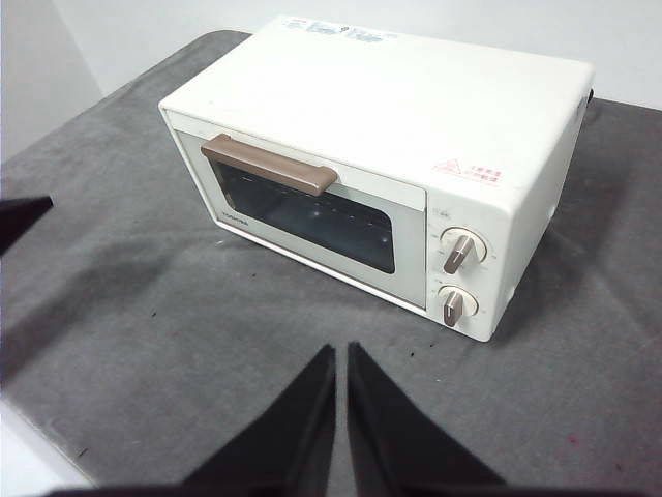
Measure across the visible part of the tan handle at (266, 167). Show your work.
Actual size ≈ 2.2 cm
Opposite edges: (263, 177), (271, 154)
Apparent size = √((271 - 263)² + (177 - 154)²) = 24 px
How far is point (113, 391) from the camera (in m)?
0.490
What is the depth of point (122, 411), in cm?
47.4
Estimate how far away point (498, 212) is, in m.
0.320
